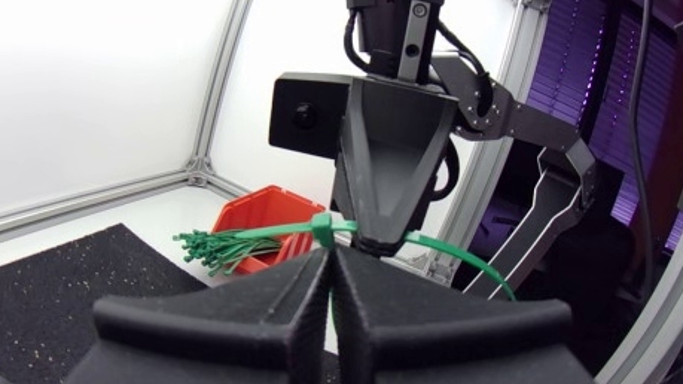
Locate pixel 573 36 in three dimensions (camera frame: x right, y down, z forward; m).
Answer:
(1.838, -1.160, 1.971)

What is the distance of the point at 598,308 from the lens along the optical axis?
3.461 ft

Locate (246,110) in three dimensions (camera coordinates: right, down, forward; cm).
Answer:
(-26.2, -22.0, 88.1)

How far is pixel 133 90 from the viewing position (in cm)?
62.8

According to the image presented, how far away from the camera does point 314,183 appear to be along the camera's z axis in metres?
0.871

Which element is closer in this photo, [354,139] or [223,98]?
[354,139]

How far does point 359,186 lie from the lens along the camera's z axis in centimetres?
10.7

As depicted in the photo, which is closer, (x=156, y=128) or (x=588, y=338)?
(x=156, y=128)

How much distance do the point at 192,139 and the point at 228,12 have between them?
379mm

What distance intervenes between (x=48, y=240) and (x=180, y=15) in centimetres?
58.3

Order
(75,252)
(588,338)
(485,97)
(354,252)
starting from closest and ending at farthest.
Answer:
(354,252), (485,97), (75,252), (588,338)

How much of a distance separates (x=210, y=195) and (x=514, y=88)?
0.823m

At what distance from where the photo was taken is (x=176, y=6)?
2.074 ft

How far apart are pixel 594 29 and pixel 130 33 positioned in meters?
2.959

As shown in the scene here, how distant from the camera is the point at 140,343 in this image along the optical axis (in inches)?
1.53

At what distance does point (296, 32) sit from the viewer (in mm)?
793

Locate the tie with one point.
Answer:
(466, 261)

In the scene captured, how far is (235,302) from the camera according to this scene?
0.053 meters
